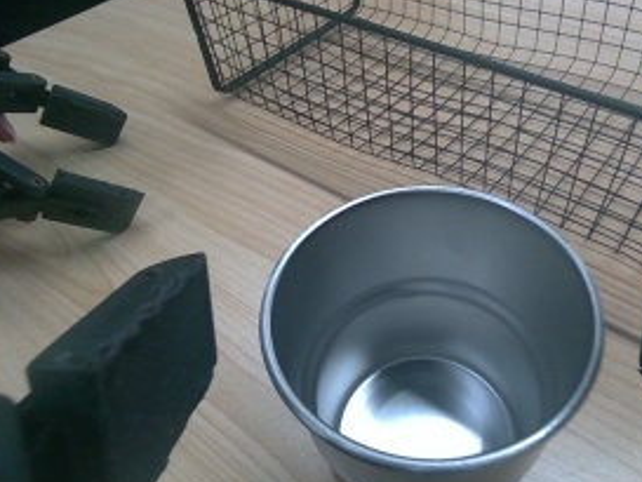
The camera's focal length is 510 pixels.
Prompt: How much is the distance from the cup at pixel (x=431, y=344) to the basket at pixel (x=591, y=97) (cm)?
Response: Somewhere around 10.2 cm.

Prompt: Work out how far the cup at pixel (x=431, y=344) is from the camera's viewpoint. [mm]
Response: The depth is 182 mm.

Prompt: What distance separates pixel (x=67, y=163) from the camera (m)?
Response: It's roughly 0.325 m from the lens.

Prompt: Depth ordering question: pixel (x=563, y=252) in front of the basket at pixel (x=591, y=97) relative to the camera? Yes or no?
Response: Yes.

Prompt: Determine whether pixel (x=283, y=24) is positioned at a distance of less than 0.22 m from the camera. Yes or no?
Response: No.

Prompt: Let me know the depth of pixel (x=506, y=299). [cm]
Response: I'd estimate 15.1 cm.

